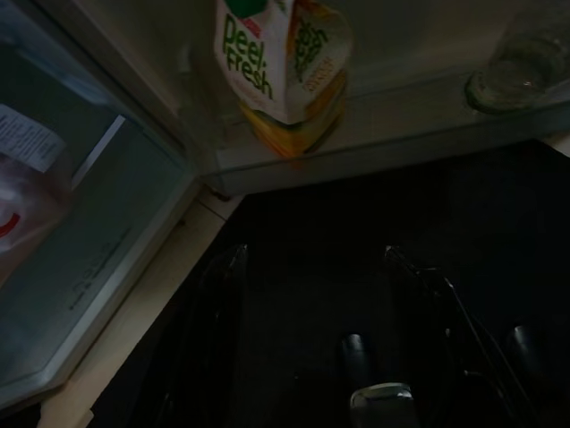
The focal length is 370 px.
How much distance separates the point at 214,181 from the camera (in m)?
0.340

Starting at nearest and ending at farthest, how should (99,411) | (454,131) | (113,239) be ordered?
1. (454,131)
2. (113,239)
3. (99,411)

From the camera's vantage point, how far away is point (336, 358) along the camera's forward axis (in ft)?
2.077

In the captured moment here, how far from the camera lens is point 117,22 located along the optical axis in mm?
217

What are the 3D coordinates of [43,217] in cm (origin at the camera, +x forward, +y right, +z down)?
(38.2, -25.6, 0.3)

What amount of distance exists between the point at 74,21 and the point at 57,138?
0.712ft

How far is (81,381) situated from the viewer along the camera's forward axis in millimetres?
660

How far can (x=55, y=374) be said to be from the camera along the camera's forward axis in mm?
600

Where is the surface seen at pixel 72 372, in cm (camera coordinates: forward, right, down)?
(66.1, -38.8, 28.9)

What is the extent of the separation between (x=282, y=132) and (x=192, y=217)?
465mm

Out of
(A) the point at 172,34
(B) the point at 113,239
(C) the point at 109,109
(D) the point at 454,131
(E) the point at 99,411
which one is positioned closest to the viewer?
(A) the point at 172,34

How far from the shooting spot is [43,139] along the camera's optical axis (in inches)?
15.23

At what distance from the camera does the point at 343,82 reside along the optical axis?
26.4 cm

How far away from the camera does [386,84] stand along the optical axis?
35.9 centimetres

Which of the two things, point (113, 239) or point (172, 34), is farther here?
point (113, 239)

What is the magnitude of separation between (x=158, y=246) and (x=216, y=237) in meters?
0.105

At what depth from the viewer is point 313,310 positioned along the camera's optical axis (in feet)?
2.146

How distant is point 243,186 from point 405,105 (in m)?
0.178

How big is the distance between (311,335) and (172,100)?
0.495m

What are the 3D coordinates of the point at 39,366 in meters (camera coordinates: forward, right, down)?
(0.583, -0.395, 0.246)

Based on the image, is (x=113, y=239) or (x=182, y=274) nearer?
(x=113, y=239)

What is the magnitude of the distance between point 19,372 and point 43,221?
324mm
